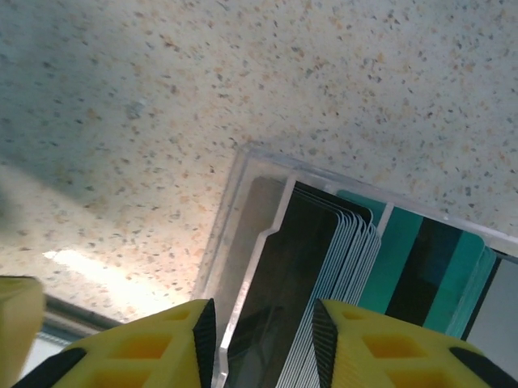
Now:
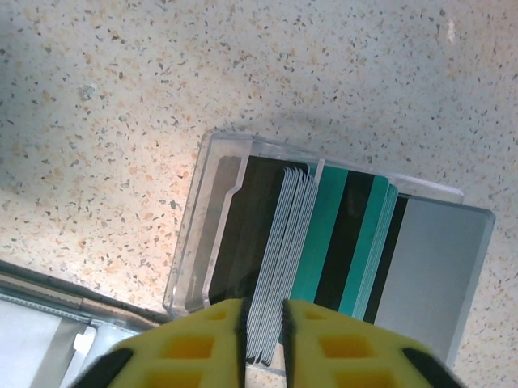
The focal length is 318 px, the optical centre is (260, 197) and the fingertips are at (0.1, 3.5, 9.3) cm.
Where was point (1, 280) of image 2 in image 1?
[49, 318]
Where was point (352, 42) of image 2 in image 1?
[458, 42]
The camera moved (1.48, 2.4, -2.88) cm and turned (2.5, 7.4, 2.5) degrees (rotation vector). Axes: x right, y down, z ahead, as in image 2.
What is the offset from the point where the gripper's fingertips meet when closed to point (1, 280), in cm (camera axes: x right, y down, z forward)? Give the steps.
Match in image 1: (49, 318)
Lens distortion: small
Corrected for the turn = (49, 318) rotated by (-2.5, -7.4, -2.5) degrees = (-14, 359)
Parallax in y = 359 − 280 = 79 px
Pixels from centre = 359 − 197 = 162 px
Depth = (focal length × move down − pixels from centre × move ahead) ÷ parallax = (318 × 2.4 − 162 × (-2.88)) ÷ 79 = (763.2 − (-466.56)) ÷ 79 = 1229.76 ÷ 79 = 15.6 cm
Right of the camera ≈ -12.9 cm
Down from the camera ≈ 4.1 cm
Offset = (right, down, depth) − fingertips = (-12.9, 4.1, 15.6) − (0.1, 3.5, 9.3) = (-13.0, 0.6, 6.3) cm
Between the fingers? no
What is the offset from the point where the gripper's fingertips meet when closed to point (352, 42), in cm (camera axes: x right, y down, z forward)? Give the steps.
Match in image 1: (458, 42)
Lens distortion: small
Corrected for the turn = (458, 42) rotated by (-2.5, -7.4, -2.5) degrees = (396, 61)
Parallax in x = 396 − 352 = 44 px
Pixels from centre = 396 − 260 = 136 px
Depth = (focal length × move right − pixels from centre × move ahead) ÷ parallax = (318 × 1.48 − 136 × (-2.88)) ÷ 44 = (470.64 − (-391.68)) ÷ 44 = 862.32 ÷ 44 = 19.6 cm
Right of the camera = (x − centre x) × depth ÷ focal length = (352 − 260) × 19.6 ÷ 318 = 5.7 cm
Down from the camera = (y − centre y) × depth ÷ focal length = (42 − 197) × 19.6 ÷ 318 = -9.6 cm
Offset = (right, down, depth) − fingertips = (5.7, -9.6, 19.6) − (0.1, 3.5, 9.3) = (5.6, -13.1, 10.3) cm
Between the fingers? no
